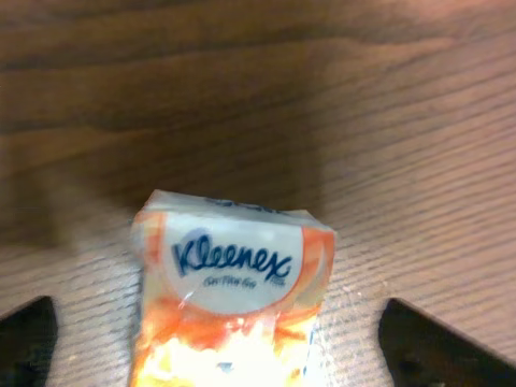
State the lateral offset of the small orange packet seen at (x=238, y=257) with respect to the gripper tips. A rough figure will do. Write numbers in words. six millimetres right
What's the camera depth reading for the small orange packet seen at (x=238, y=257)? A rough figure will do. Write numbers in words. eighty-three millimetres
